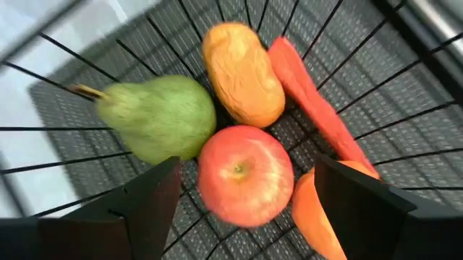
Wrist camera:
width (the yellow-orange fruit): 4.8 cm.
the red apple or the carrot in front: The red apple.
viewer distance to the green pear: 15.9 cm.
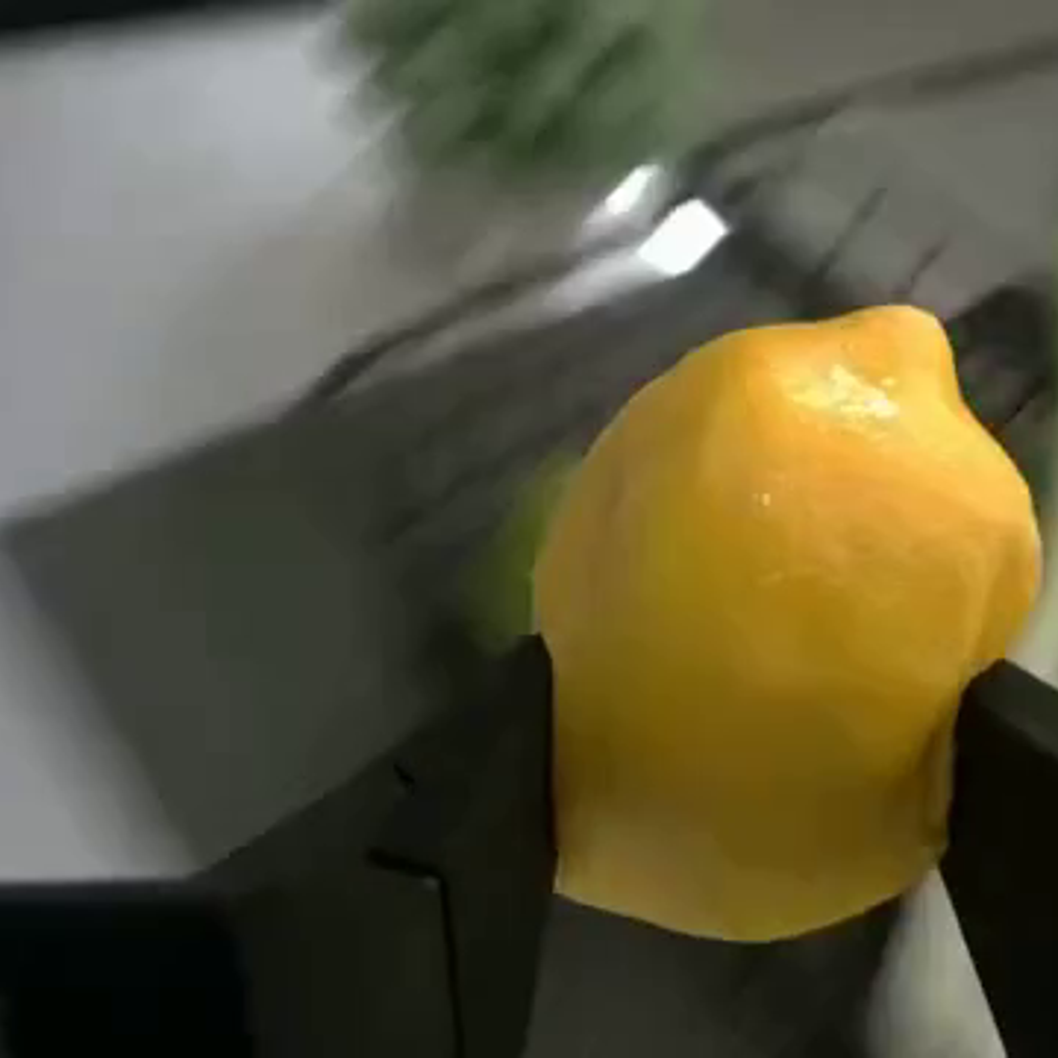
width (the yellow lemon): 4.9 cm.
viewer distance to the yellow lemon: 8.5 cm.
